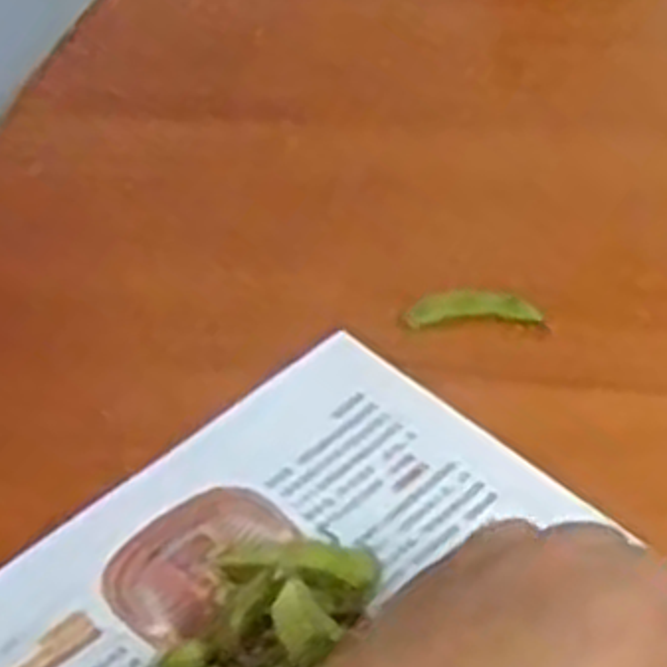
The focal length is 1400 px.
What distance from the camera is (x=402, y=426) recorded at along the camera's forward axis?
526 mm

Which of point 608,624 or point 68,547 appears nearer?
point 608,624

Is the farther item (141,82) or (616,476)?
(141,82)

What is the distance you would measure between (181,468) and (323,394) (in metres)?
0.061

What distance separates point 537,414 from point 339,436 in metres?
0.076

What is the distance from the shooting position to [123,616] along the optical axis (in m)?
0.482

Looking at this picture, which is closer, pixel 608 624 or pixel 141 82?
pixel 608 624

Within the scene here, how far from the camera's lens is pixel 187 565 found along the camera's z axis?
19.43 inches

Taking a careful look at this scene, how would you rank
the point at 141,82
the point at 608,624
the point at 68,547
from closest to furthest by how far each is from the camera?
1. the point at 608,624
2. the point at 68,547
3. the point at 141,82

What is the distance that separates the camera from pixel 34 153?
27.20 inches

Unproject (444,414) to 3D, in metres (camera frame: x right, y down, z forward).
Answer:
(0.042, 0.031, 0.528)

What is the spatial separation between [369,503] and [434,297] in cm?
11.2

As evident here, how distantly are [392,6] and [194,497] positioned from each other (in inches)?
13.50

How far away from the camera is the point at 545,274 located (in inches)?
23.33

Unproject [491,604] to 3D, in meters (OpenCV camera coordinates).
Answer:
(0.038, 0.065, 0.330)

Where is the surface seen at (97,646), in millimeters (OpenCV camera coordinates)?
(-78, 104, 472)

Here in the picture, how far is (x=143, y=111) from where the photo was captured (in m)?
0.675

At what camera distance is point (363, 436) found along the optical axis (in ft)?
1.726

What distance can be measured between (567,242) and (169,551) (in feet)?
0.735

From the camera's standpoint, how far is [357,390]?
1.771 ft

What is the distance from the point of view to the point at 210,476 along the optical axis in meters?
0.521

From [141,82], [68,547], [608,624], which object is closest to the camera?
[608,624]

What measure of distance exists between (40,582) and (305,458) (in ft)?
0.338
